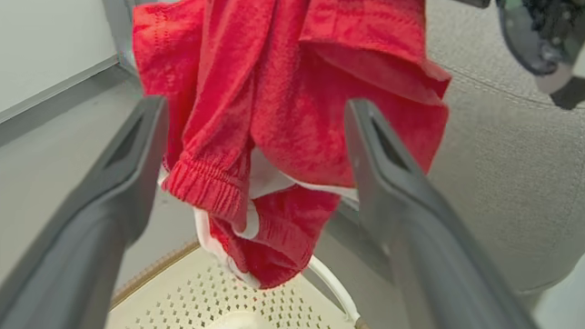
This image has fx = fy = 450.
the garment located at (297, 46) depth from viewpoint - 165 mm.
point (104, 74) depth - 896 mm.
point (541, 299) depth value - 627 mm.
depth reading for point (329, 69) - 170 mm.
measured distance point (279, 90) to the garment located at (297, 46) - 18 mm.
